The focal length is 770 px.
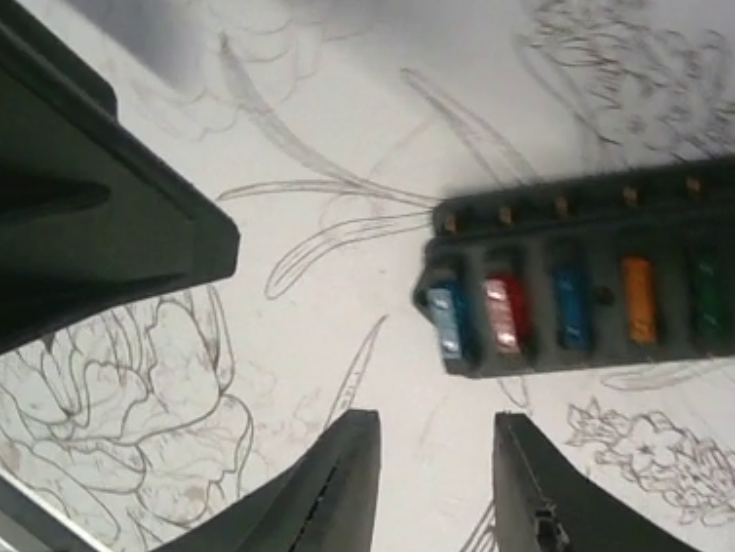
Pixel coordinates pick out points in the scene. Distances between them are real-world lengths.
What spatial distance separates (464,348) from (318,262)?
60mm

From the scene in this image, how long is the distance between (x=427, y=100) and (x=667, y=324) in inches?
3.54

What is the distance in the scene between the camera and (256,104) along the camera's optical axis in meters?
0.235

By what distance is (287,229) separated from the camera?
24.2cm

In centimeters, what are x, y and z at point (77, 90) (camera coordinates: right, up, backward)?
(-4.8, 3.0, -13.5)

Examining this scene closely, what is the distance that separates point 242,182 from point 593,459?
13.7cm

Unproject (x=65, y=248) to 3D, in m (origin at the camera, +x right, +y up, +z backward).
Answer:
(-0.055, 0.005, -0.147)

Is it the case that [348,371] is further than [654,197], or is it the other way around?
[348,371]

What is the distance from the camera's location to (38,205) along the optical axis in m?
0.139

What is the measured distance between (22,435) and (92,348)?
57 millimetres

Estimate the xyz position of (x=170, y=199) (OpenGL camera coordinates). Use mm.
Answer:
(-38, 14, -154)

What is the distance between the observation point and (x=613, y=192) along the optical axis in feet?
0.642

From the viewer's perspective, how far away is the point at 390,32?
215 millimetres

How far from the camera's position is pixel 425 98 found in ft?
0.709

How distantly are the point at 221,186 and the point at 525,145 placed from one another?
0.314 ft

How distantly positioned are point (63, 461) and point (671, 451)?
22.6 centimetres

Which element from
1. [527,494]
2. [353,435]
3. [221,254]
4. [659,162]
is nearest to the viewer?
[527,494]

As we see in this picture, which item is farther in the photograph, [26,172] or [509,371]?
[509,371]

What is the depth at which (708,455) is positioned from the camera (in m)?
0.212

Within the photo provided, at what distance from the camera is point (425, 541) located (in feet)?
0.838

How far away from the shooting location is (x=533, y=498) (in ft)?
0.309

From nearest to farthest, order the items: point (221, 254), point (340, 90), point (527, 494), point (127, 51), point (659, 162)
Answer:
point (527, 494)
point (221, 254)
point (659, 162)
point (340, 90)
point (127, 51)

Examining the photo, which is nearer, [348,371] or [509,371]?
[509,371]
